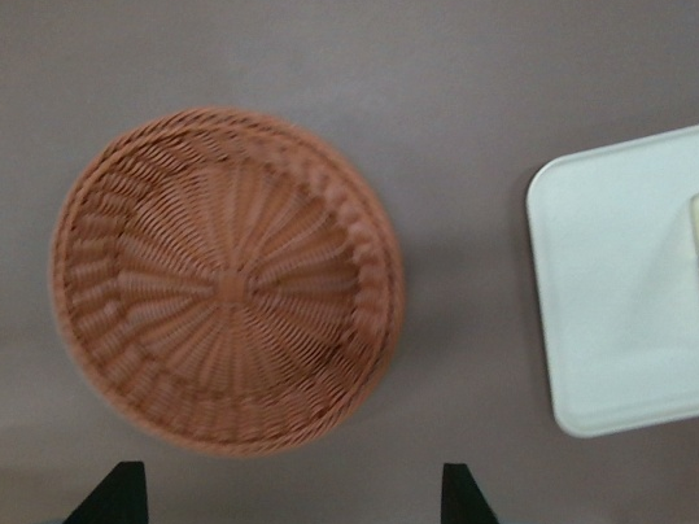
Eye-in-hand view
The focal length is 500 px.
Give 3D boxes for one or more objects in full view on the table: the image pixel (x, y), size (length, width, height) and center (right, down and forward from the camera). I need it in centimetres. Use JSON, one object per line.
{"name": "brown wicker basket", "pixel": [226, 279], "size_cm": [28.1, 27.9, 6.1], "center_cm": [-10.1, 2.3, 43.3]}

